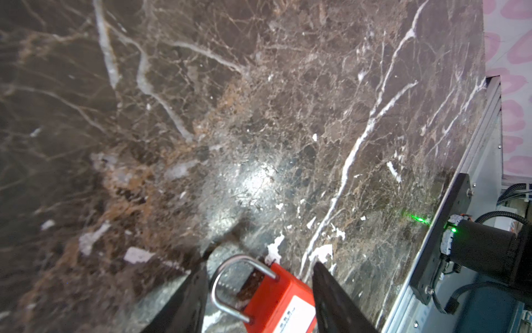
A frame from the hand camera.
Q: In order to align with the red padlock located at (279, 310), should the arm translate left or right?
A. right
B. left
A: A.
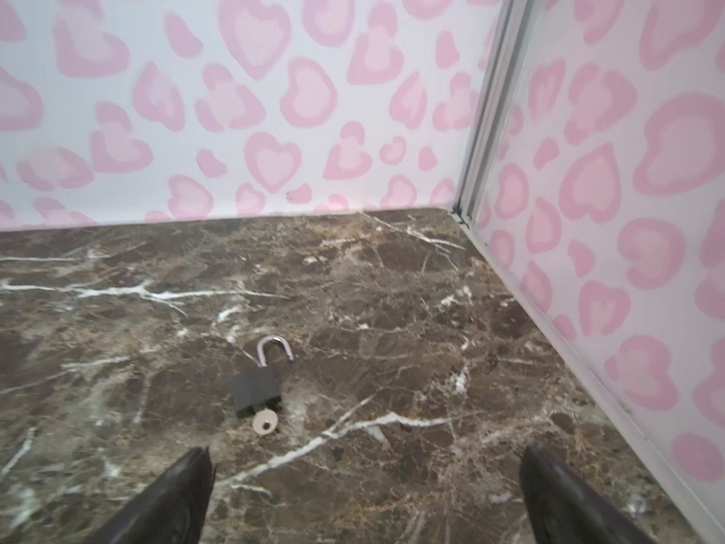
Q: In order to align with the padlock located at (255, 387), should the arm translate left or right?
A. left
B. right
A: A.
